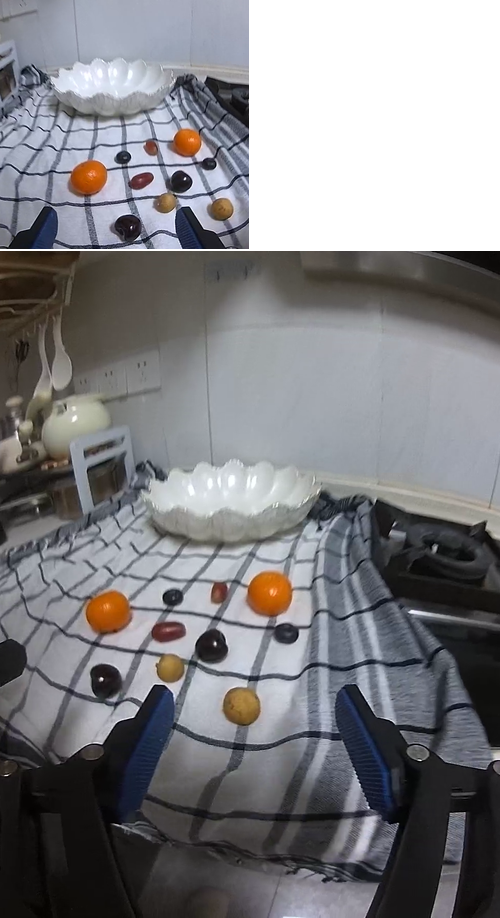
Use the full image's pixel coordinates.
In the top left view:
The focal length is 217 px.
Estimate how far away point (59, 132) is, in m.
0.396
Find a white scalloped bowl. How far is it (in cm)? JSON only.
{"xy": [115, 87], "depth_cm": 55.1}
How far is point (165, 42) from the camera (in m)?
0.561
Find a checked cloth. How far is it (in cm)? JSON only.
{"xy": [6, 182], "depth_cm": 29.0}
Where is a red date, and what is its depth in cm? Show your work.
Position in the image: (140, 180)
Endpoints: (129, 186), (153, 174)
Span in pixels = √((153 − 129)² + (186 − 174)²) = 27 px
Real span ≈ 3.4 cm
Depth = focal length × real span ÷ span in pixels = 217 × 3.4 ÷ 27 = 27.3 cm
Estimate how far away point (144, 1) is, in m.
0.486
